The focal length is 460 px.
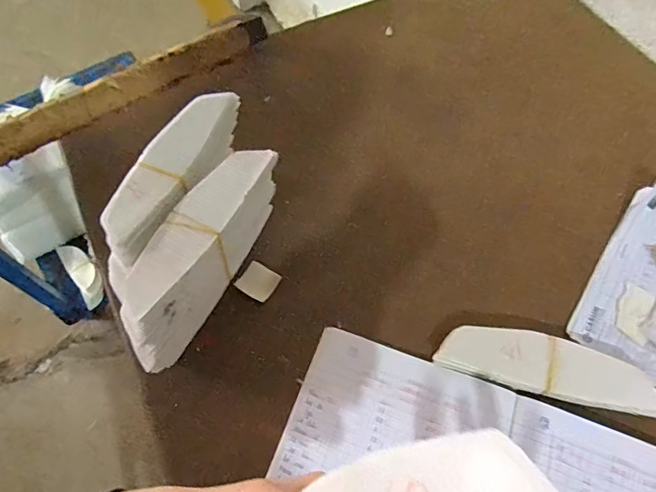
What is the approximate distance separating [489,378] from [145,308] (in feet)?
0.945

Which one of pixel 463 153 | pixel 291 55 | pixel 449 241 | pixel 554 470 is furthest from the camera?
pixel 291 55

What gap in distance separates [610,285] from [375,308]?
22.9 cm

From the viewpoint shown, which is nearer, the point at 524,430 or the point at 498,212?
the point at 524,430

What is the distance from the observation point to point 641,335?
43.1 cm

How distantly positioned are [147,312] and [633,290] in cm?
44.3

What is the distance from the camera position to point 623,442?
37.8 cm

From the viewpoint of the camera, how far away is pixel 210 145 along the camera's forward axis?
1.400 ft

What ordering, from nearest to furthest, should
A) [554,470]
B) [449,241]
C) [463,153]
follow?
[554,470] → [449,241] → [463,153]

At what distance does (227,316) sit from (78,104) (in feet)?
0.915

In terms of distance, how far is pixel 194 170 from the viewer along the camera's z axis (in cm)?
41.6

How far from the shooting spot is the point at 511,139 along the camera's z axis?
0.541 meters

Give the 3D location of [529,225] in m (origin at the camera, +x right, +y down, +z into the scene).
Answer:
(0.210, -0.021, 0.489)

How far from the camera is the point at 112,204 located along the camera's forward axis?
0.392 m

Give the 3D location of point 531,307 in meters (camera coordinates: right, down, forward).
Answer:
(0.192, 0.059, 0.445)

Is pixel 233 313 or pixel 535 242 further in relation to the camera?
pixel 535 242

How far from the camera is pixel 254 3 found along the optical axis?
1.652 metres

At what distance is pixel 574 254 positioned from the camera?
473 millimetres

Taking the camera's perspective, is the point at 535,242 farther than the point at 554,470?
Yes

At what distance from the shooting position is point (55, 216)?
985 mm

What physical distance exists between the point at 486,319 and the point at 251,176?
10.02 inches

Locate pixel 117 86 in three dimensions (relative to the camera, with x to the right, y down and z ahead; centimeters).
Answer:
(-22.7, -17.2, 49.4)

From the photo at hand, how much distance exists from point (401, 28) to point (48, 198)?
0.780m
